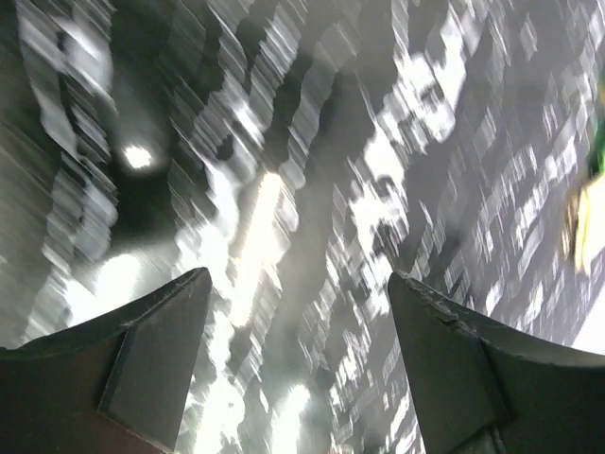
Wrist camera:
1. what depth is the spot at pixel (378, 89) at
Approximately 8.0 in
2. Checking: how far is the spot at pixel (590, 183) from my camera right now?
Approximately 16.7 in
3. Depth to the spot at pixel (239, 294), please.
Approximately 7.9 in
